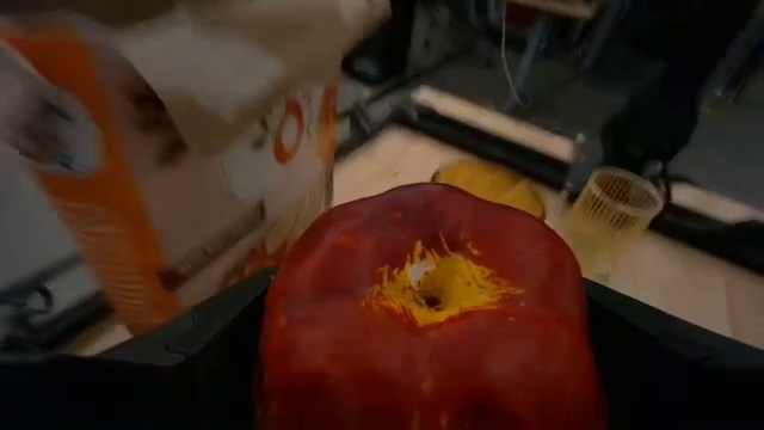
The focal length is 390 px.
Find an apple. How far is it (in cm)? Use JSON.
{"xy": [425, 330], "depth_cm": 6.7}
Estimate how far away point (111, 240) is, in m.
0.170
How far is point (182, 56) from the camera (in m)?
0.129
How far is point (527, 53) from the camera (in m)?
2.784
